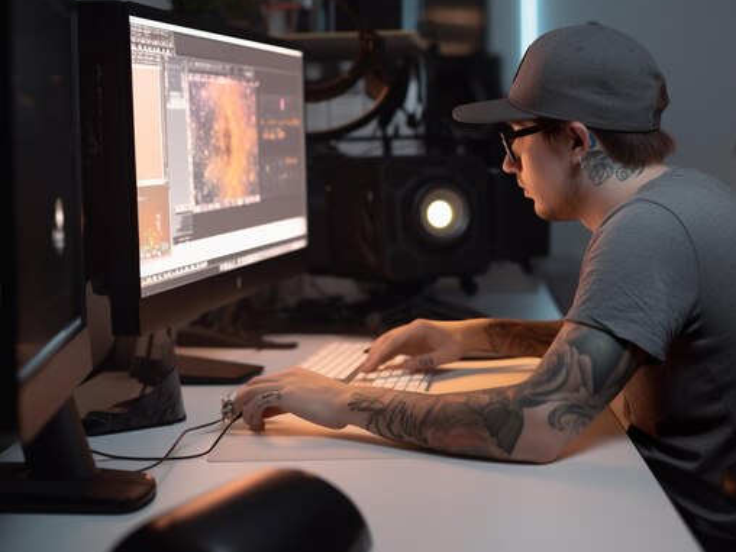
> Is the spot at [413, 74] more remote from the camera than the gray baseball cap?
Yep.
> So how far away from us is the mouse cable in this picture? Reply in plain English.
That's 179 cm.
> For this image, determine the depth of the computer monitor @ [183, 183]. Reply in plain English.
198 cm, roughly.
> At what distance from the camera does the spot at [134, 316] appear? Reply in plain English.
It's 184 cm away.
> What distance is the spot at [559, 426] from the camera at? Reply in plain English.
It's 171 cm away.
